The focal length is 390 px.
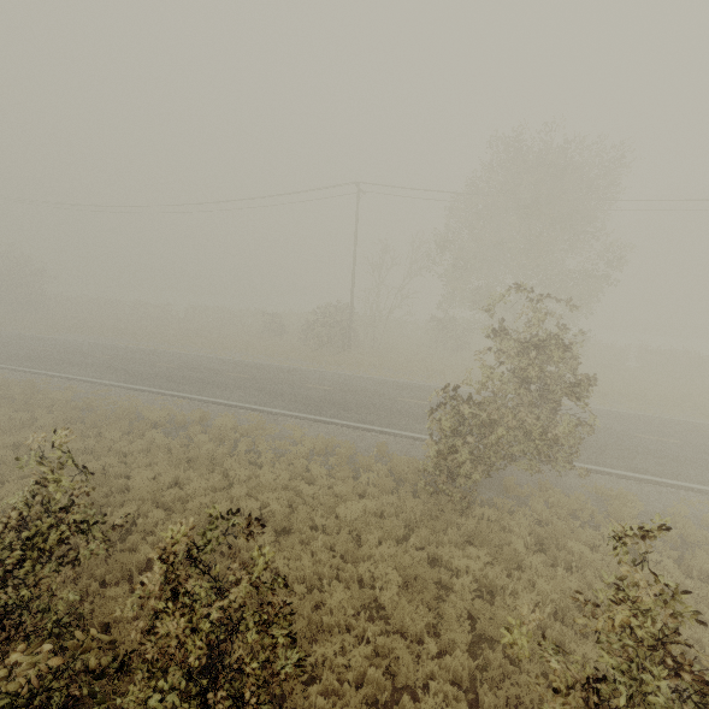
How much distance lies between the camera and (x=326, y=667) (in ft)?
20.5

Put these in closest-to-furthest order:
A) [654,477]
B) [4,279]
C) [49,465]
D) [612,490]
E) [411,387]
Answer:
[49,465] < [612,490] < [654,477] < [411,387] < [4,279]

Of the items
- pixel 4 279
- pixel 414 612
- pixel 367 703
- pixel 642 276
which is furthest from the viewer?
pixel 642 276

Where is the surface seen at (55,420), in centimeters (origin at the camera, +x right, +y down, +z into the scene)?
(-1199, 267, 1506)

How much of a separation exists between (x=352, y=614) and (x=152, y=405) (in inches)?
554

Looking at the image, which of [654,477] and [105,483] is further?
[654,477]

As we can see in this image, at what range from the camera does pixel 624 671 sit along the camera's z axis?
3070 mm

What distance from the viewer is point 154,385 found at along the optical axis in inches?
768

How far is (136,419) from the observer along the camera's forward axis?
51.7ft

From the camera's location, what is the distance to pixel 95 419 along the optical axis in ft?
51.4

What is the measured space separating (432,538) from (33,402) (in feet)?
58.4

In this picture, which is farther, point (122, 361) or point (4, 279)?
point (4, 279)

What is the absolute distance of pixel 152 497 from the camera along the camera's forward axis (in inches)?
413

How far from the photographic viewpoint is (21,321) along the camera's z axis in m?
33.3

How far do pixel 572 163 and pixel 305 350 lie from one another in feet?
65.3

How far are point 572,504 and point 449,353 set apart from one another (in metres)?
21.1

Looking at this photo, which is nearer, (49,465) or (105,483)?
(49,465)

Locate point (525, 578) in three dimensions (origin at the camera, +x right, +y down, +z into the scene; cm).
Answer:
(371, 488, 837)

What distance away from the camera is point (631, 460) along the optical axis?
14045 mm

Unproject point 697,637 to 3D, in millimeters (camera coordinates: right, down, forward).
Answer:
(6498, 5378, 7362)
